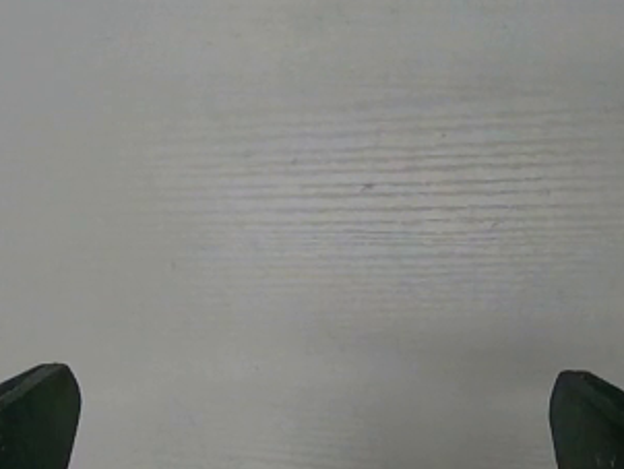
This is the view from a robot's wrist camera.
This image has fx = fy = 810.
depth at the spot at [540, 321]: 27 centimetres.
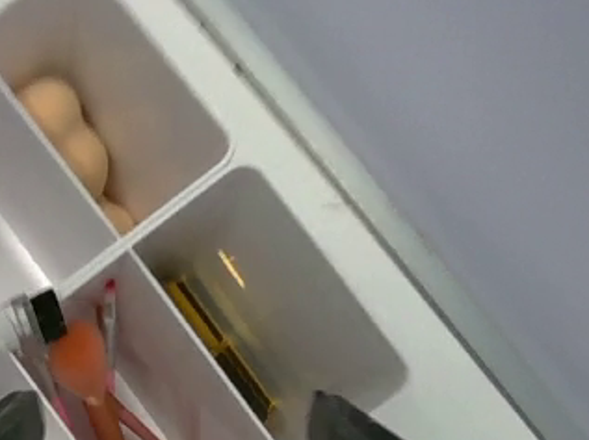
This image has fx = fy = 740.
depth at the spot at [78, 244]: 28 centimetres.
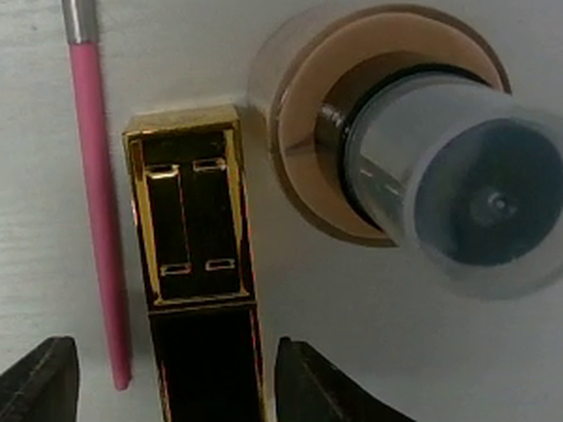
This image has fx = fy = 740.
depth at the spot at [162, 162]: 14 centimetres.
